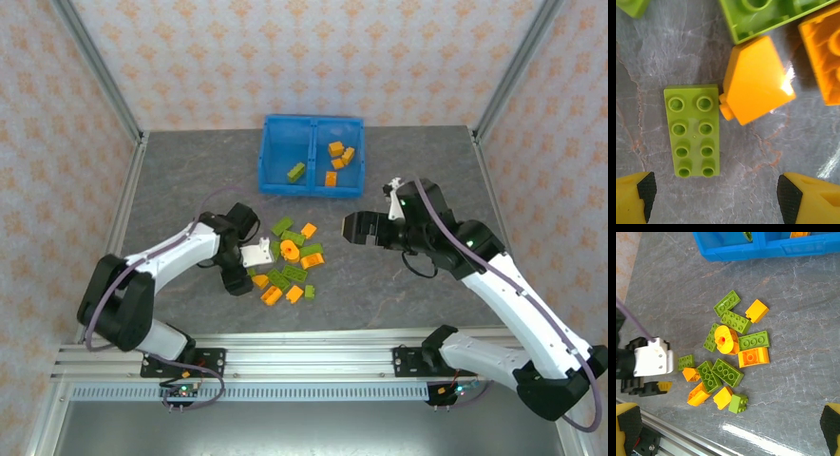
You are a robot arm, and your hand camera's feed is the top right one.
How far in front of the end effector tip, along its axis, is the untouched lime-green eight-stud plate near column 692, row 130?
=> 2.9 centimetres
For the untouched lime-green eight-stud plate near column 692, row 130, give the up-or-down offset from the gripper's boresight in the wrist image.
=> Up: 1.2 centimetres
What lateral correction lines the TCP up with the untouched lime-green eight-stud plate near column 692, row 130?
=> Left: 1.6 centimetres
